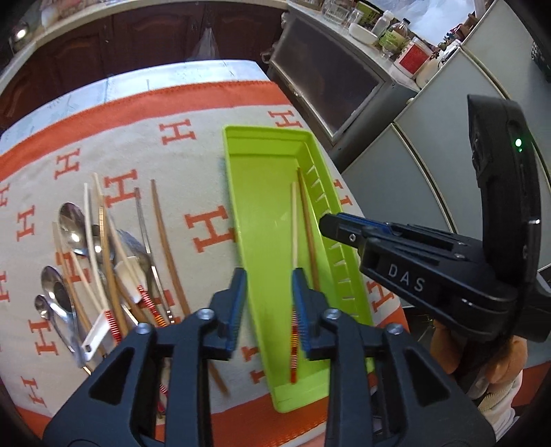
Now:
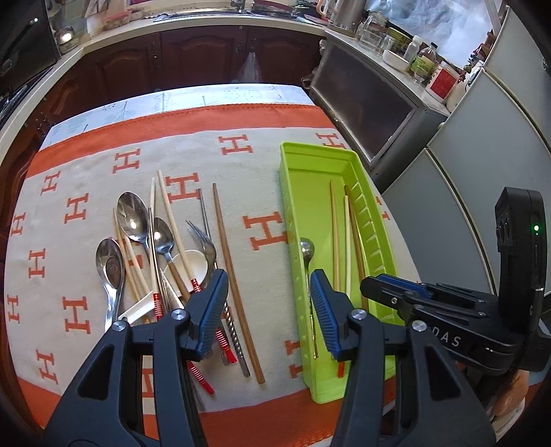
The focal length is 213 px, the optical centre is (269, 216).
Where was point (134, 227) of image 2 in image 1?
[77, 240]
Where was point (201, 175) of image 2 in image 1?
[140, 172]
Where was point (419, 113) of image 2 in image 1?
[386, 88]
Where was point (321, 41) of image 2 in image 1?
[283, 15]
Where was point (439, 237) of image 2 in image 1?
[407, 215]
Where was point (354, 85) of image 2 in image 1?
[316, 58]
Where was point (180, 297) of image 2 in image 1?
[130, 311]
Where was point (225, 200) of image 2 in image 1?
[164, 197]
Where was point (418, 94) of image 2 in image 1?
[386, 69]
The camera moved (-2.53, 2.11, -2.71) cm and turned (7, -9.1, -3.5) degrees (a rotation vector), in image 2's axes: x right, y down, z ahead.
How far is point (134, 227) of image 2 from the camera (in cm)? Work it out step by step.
Match in image 1: (77, 240)
Lens distortion: too large to triangulate
Depth by eye ≈ 21.0 cm
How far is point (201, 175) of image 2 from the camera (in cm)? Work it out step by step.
Match in image 1: (140, 172)
Lens distortion: too large to triangulate
Depth by eye ≈ 27.4 cm
